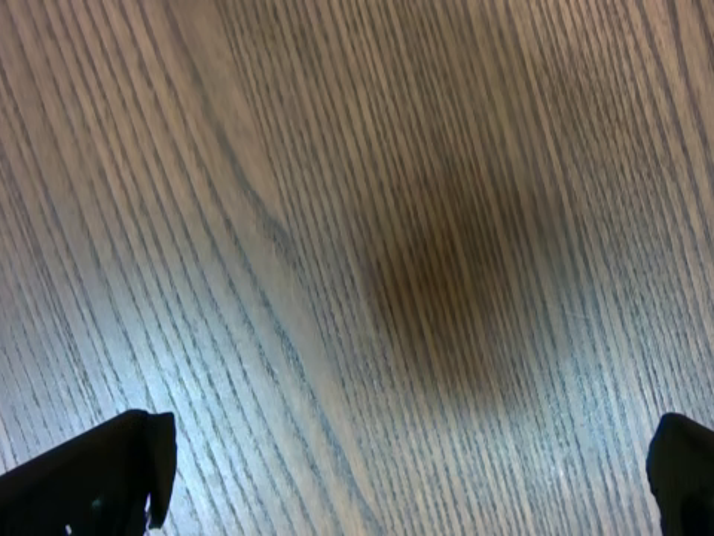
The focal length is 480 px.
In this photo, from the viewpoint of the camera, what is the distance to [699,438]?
0.245 feet

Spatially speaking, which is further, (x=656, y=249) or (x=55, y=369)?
(x=55, y=369)

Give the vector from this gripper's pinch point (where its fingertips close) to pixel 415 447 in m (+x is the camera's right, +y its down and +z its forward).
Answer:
(0.013, 0.026, 0.064)

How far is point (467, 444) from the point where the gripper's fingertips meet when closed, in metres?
0.073

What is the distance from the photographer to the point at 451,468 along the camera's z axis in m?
0.158

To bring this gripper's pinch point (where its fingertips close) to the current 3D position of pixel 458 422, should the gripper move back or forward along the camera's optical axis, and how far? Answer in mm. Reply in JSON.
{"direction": "forward", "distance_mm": 62}

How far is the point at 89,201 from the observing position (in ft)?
0.547

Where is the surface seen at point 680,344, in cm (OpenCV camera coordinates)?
(10.3, 2.4, 14.6)

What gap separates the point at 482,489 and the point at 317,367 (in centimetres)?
6.8

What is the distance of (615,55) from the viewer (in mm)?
142

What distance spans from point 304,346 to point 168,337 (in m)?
0.046

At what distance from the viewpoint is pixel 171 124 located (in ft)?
0.528

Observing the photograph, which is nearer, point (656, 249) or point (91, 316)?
point (656, 249)

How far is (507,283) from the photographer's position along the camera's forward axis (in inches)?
5.95

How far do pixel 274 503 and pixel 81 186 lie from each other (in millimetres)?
125

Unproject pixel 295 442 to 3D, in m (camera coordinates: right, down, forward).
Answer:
(-0.020, 0.059, 0.165)

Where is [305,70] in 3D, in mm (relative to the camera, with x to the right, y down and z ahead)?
(-16, -62, 154)

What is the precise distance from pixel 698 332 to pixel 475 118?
0.098 meters

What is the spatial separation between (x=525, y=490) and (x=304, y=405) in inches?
3.11

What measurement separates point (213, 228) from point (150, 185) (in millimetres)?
25

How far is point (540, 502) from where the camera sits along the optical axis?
155mm

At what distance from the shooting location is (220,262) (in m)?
0.163

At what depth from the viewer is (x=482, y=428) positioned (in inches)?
6.14

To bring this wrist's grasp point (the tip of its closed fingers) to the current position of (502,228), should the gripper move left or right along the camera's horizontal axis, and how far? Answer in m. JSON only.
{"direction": "right", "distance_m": 0.039}
